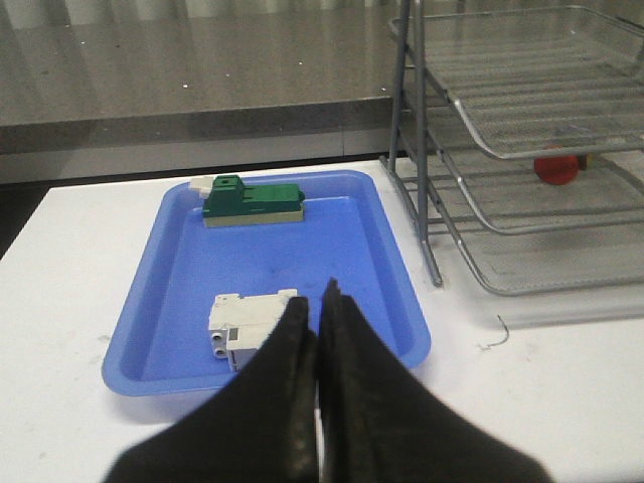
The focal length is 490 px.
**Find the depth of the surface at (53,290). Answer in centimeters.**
51.2 cm.

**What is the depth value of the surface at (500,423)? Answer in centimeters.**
36.4 cm.

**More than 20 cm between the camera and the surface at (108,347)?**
Yes.

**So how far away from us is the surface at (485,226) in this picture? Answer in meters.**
0.400 m.

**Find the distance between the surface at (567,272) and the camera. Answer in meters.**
0.495 m.

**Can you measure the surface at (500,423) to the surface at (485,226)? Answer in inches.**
5.8 in.

